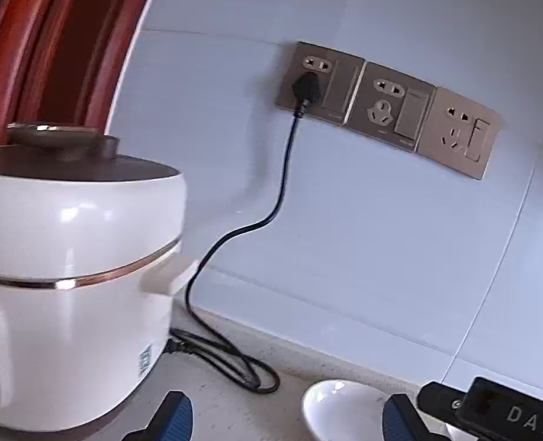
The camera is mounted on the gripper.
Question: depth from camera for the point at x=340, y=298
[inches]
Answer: 16.9 inches.

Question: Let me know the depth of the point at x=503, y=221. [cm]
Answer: 37.9 centimetres.

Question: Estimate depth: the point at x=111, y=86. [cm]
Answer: 44.8 centimetres.

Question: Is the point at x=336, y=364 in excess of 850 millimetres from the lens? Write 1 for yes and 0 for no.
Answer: 0

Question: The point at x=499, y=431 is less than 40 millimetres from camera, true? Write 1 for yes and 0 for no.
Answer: 0

